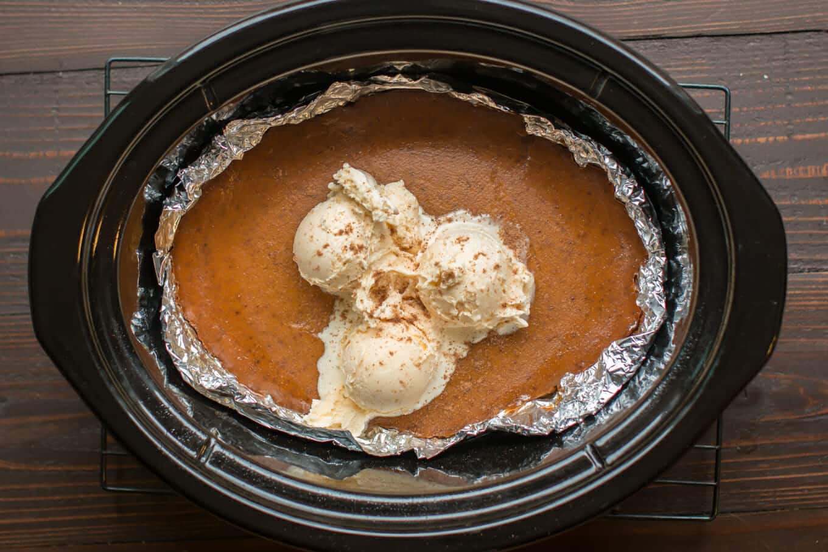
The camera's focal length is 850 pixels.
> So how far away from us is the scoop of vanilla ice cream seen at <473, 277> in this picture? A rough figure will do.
43 cm.
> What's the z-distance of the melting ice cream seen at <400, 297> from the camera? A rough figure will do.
45 cm.
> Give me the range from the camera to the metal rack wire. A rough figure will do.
44 cm.
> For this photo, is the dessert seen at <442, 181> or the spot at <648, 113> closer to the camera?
The spot at <648, 113>.
